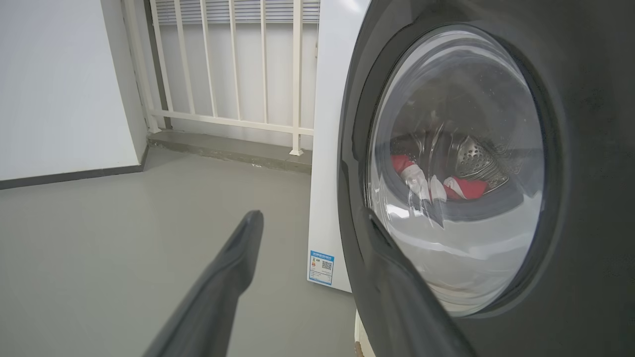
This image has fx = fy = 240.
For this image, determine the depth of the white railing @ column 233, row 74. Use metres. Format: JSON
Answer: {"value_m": 1.157}
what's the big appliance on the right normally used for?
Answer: it's a washing machine, normally used for washing clothes and other fabrics.
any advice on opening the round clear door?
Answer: make sure the machine has fully stopped, then pull the door gently by its edge or handle without forcing it.
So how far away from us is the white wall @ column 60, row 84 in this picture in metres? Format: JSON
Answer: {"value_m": 0.886}
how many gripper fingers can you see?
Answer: there are two gripper fingers in view.
